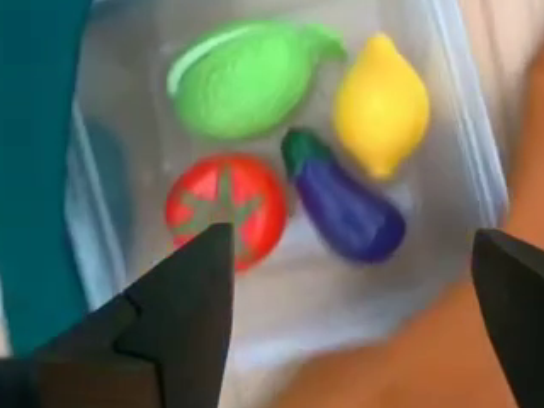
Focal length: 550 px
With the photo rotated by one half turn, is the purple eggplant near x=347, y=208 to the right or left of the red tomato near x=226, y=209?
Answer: left
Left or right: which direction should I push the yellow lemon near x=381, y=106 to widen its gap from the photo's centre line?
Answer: right
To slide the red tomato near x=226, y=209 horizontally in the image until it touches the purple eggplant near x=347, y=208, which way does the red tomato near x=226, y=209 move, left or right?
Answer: right
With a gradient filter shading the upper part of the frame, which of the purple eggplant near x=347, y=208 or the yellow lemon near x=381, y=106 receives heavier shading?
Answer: the yellow lemon
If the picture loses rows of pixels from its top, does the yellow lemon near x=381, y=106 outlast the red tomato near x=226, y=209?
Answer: no
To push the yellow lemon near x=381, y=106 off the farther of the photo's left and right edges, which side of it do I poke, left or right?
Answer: right
